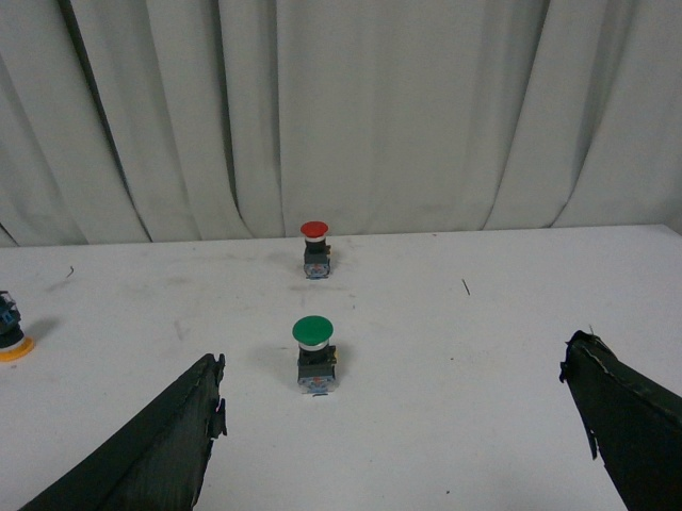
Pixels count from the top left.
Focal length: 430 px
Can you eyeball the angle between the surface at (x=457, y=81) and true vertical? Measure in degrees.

5 deg.

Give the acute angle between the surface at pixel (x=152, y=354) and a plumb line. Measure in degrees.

90 deg.

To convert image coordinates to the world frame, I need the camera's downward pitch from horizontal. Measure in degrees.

31 deg.

